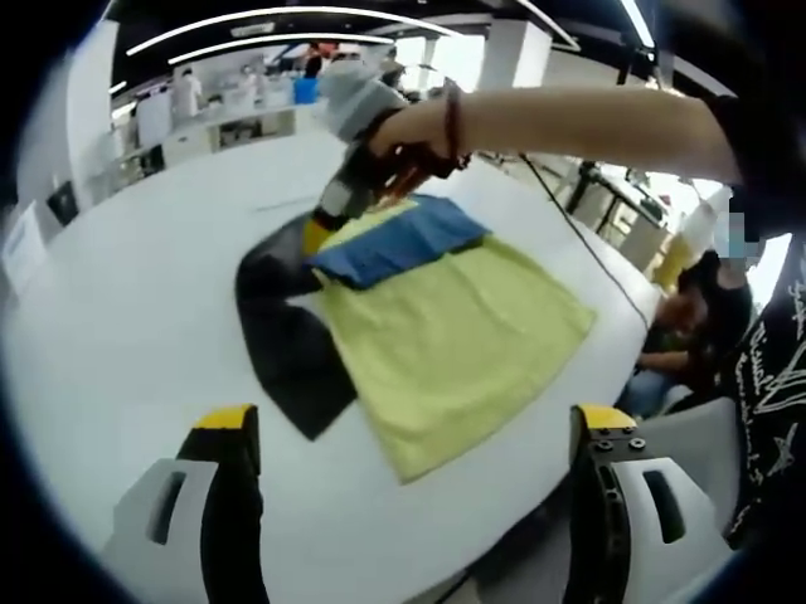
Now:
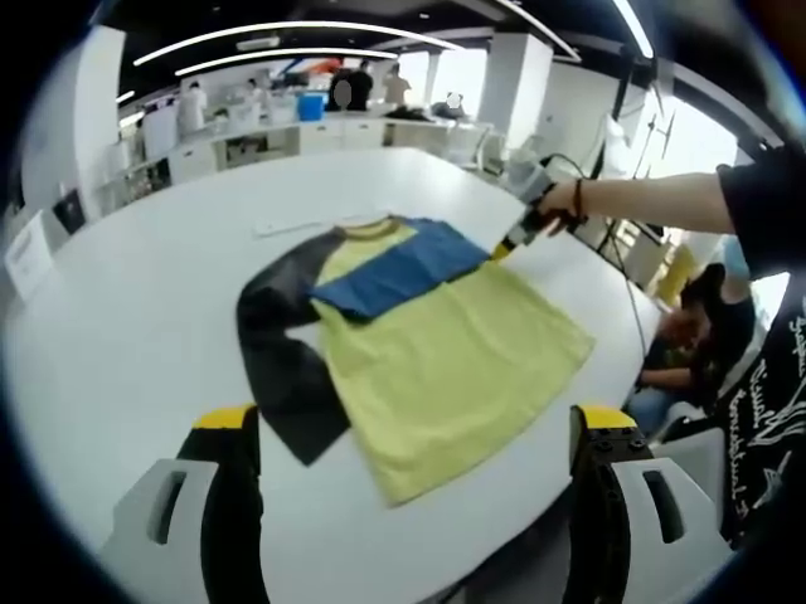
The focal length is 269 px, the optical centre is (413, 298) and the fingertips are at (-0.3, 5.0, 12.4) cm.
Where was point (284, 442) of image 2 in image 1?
[286, 415]
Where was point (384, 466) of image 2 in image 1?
[394, 437]
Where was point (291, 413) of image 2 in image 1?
[294, 382]
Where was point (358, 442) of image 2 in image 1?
[365, 412]
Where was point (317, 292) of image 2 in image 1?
[317, 261]
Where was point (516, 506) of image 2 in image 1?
[529, 482]
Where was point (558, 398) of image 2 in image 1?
[565, 367]
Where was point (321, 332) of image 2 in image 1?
[323, 300]
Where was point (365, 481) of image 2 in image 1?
[374, 453]
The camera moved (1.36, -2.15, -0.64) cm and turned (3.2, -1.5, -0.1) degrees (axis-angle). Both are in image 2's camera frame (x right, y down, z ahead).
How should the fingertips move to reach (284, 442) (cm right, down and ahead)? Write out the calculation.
Same point in image 1: (286, 415)
Lens distortion: too large to triangulate
Depth ~ 19.9 cm
Right of the camera ~ -11.8 cm
Down from the camera ~ 13.2 cm
From the fingertips = (right, down, depth) - fingertips = (-11.8, 13.2, 19.9) - (-0.3, 5.0, 12.4) = (-11.5, 8.2, 7.5) cm
Would the fingertips close on that exact spot? no
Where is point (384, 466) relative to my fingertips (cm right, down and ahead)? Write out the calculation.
Same point in image 1: (394, 437)
Lens distortion: too large to triangulate
Depth ~ 19.9 cm
Right of the camera ~ -2.5 cm
Down from the camera ~ 14.6 cm
From the fingertips = (right, down, depth) - fingertips = (-2.5, 14.6, 19.9) - (-0.3, 5.0, 12.4) = (-2.2, 9.6, 7.5) cm
Would the fingertips close on that exact spot? no
